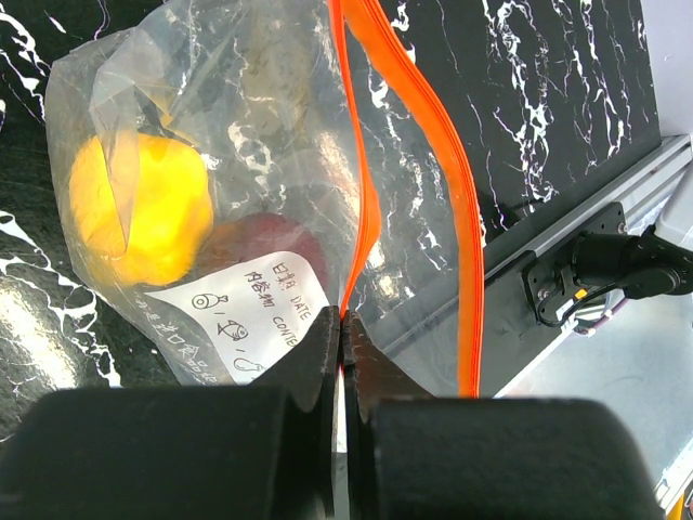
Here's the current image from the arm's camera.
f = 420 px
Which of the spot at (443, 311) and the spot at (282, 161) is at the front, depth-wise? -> The spot at (282, 161), it seems.
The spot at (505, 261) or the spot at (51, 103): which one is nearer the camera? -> the spot at (51, 103)
